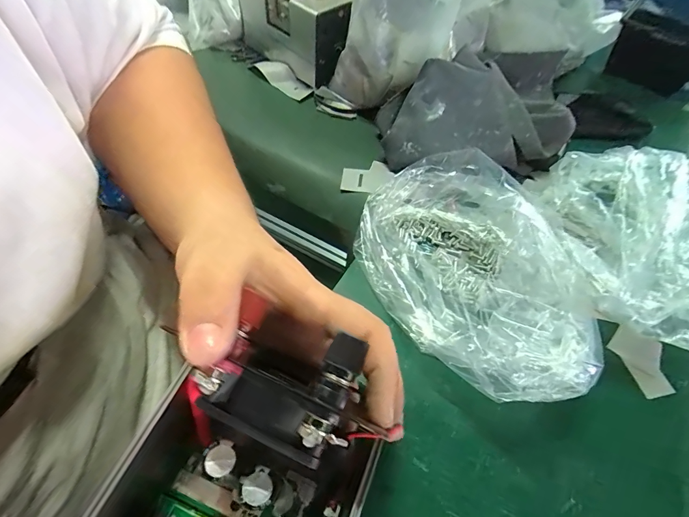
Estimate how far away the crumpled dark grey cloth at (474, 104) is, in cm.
36.1
